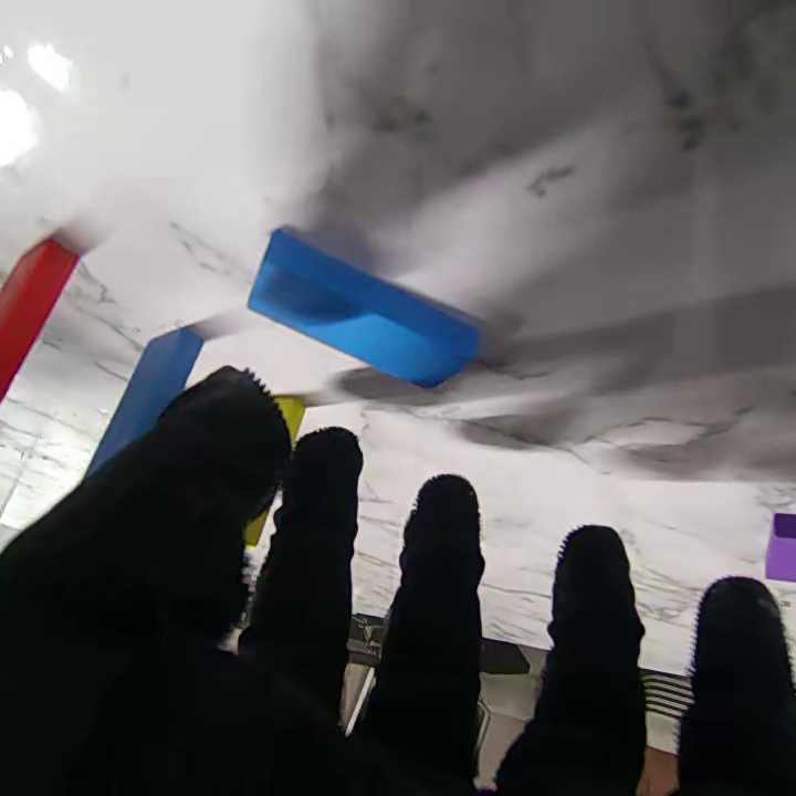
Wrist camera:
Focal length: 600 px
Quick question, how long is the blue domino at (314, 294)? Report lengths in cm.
4.3cm
